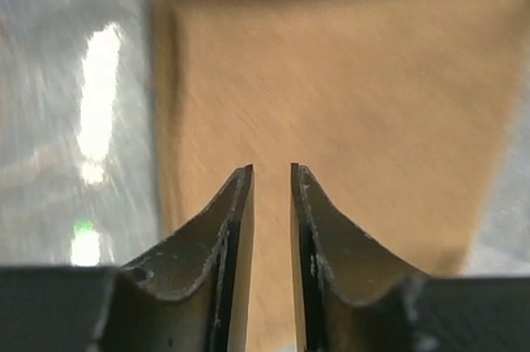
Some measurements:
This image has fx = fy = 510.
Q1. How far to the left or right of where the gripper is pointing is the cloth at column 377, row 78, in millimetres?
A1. right: 60 millimetres

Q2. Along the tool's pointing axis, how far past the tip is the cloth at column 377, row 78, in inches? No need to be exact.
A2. 5 inches

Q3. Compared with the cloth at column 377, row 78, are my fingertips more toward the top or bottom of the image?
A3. bottom

